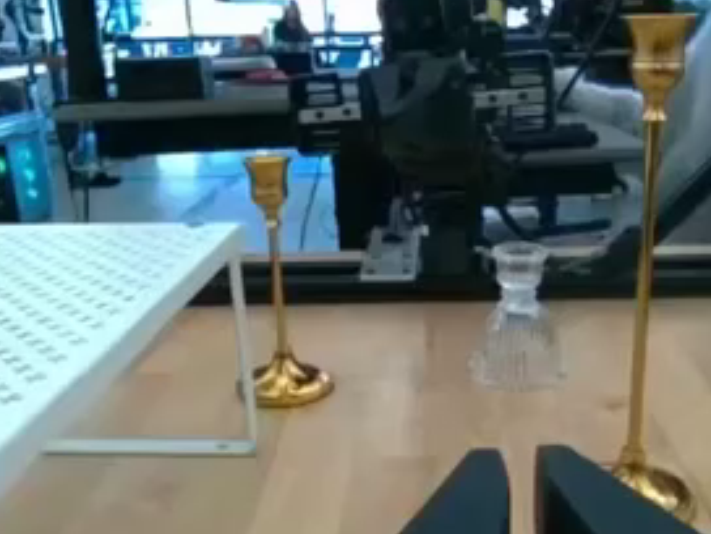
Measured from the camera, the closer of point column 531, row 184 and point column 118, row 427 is point column 118, row 427.
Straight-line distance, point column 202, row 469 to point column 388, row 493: 0.113 m.
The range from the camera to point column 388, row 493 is 0.453 m.
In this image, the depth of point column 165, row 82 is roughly 1.118 m.
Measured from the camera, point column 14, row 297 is 0.364 m away.
